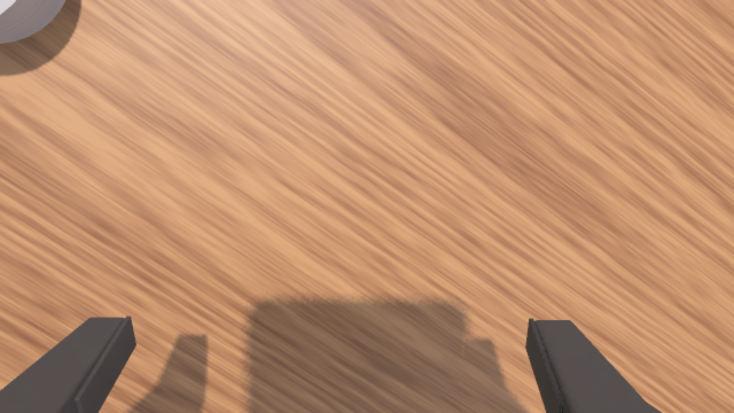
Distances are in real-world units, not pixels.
1. how far the spot at pixel column 272, row 365 from the spot at pixel column 203, row 336
Reply in plain English.
I'd say 0.021 m.
2. I need to know if the spot at pixel column 99, row 238 is closer than 0.26 m to the camera.
Yes.
3. How far off is the spot at pixel column 159, row 296 from whoever took this picture? Reply in plain English.
It's roughly 0.178 m from the lens.
4. What is the depth value of the spot at pixel column 317, row 118? Reply in plain English.
Roughly 0.177 m.
5. Can you measure the spot at pixel column 159, row 296 to the spot at pixel column 317, row 118? Reply in plain English.
Close to 0.066 m.
6. what depth is the spot at pixel column 203, row 336 at
Reply in plain English.
0.180 m, roughly.
7. Can you tell how far the spot at pixel column 375, row 274 is from the camera? Reply in plain English.
0.184 m, roughly.
8. distance from the spot at pixel column 198, row 389 to the spot at pixel column 99, row 238? Reply in plain English.
Best guess: 0.051 m.
